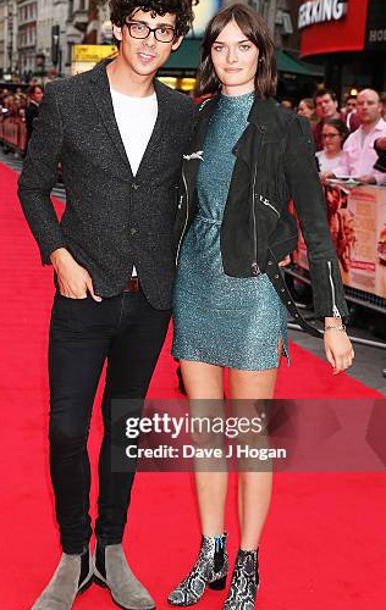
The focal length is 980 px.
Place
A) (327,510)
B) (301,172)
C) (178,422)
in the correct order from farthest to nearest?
(178,422)
(327,510)
(301,172)

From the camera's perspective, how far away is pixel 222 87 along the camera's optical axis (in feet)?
10.8

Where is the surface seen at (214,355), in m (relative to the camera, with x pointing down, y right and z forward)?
(0.17, 0.07, 3.31)

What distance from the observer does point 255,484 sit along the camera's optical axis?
3.38m

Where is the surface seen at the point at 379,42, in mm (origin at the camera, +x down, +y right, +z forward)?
(-5147, 3642, 19327)

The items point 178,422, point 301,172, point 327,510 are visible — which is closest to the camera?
point 301,172

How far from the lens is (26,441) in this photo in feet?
16.9

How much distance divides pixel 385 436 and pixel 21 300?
4.43 m

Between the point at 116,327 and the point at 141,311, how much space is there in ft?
0.33

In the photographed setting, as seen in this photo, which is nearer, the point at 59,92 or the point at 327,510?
the point at 59,92

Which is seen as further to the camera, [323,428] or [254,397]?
[323,428]

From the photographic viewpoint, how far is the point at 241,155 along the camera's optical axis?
124 inches

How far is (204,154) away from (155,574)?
5.28 feet

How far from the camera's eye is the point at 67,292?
3175mm

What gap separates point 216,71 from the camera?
3227 millimetres

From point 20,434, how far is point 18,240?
25.8 ft

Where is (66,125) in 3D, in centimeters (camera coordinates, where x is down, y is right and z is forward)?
(-57, -40, 312)

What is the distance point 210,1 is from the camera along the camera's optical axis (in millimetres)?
34984

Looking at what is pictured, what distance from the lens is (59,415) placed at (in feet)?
10.6

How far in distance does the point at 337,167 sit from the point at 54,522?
238 inches

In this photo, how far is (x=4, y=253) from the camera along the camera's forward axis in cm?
1174

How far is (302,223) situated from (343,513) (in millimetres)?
1736

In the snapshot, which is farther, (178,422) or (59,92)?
(178,422)
